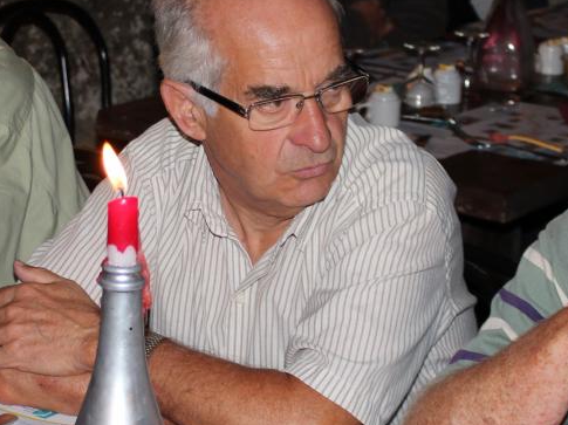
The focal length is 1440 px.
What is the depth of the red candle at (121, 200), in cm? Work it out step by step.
Opposite edges: (110, 144), (118, 264)
Actual size ≈ 10.5 cm
Size in pixels = √((118 − 110)² + (264 − 144)²) = 120 px
Depth = focal length × actual size / size in pixels = 1440 × 10.5 / 120 = 126.0 cm
